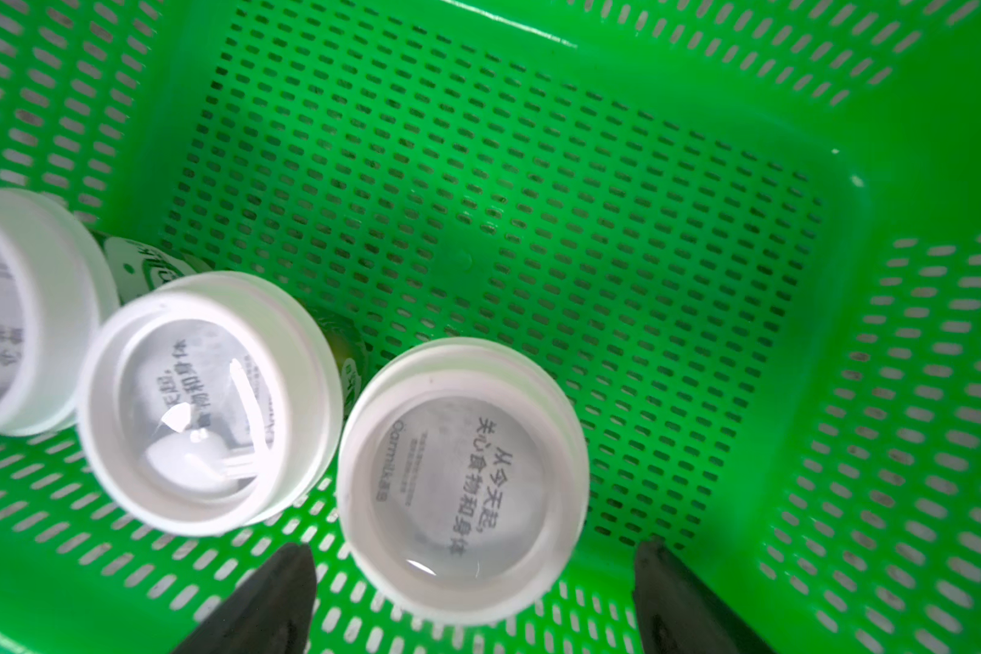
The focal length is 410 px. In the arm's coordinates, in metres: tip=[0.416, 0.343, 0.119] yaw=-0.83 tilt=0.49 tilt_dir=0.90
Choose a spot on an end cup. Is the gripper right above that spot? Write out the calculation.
End cup: pixel (462, 478)
Spot straight below the gripper: (481, 527)
Gap right in the image ≈ -0.005 m
Gap up in the image ≈ 0.012 m
Image right, in the arm's axes = (cos(yaw), sin(yaw)) = (cos(-0.83), sin(-0.83)) = (0.675, -0.738)
Image up, in the arm's axes = (-sin(yaw), cos(yaw)) = (0.738, 0.675)
Move = gap right × image right + gap up × image up = -0.005 × (0.675, -0.738) + 0.012 × (0.738, 0.675) = (0.005, 0.012) m
Target = tip + move = (0.416, 0.343) + (0.005, 0.012) = (0.421, 0.355) m
Distance to move = √(0.005² + 0.012²) = 0.013 m
Lined up (within 0.02 m)? 0.013 < 0.02, so yes
